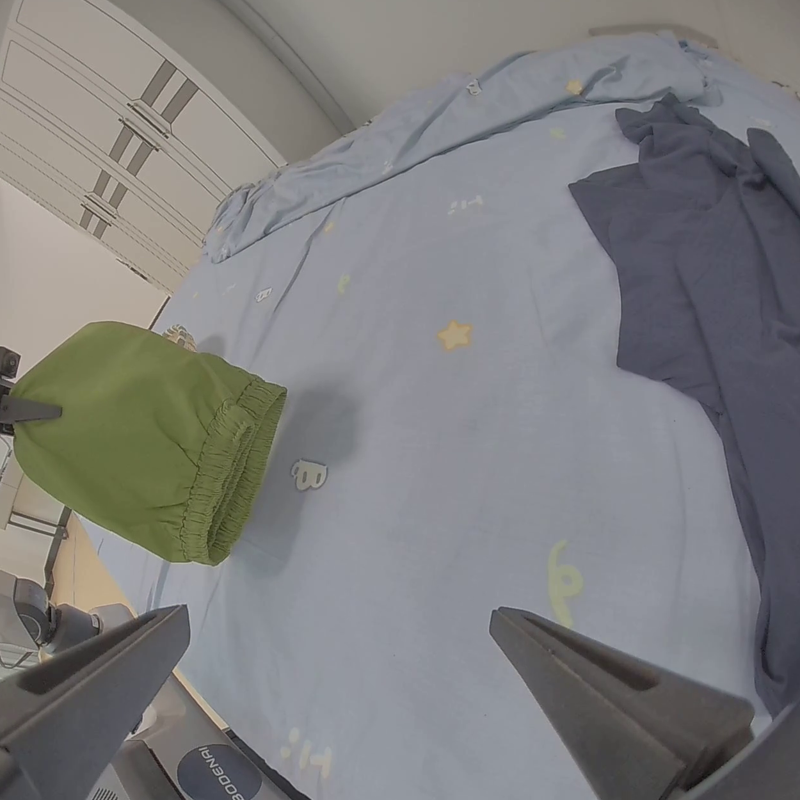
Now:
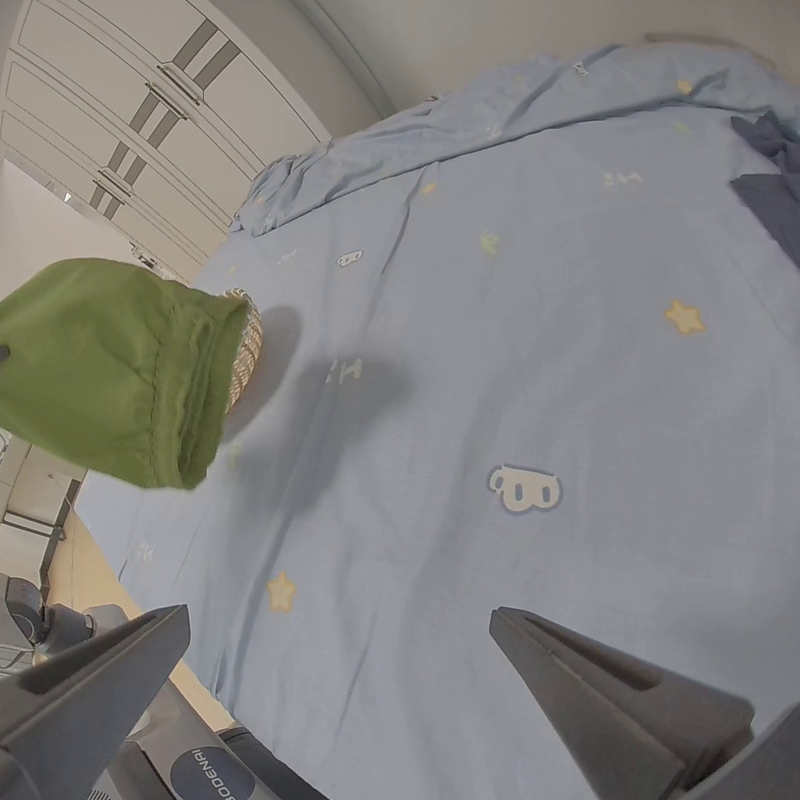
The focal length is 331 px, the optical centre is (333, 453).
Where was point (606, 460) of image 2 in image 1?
[356, 454]
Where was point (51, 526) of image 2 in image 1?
[54, 526]
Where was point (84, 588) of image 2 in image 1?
[85, 583]
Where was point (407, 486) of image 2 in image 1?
hidden
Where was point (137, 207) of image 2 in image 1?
[123, 227]
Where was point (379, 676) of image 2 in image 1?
[222, 597]
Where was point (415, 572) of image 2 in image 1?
[246, 529]
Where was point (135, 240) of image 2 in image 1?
[123, 257]
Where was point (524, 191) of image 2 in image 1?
[386, 228]
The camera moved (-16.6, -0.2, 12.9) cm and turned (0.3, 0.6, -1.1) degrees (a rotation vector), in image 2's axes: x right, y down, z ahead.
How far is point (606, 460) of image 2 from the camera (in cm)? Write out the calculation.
In image 1: (356, 454)
Lens distortion: too large to triangulate
Estimated depth ≈ 18.6 cm
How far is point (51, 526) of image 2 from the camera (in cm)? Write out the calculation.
In image 1: (54, 526)
Lens distortion: too large to triangulate
Estimated depth ≈ 276.2 cm
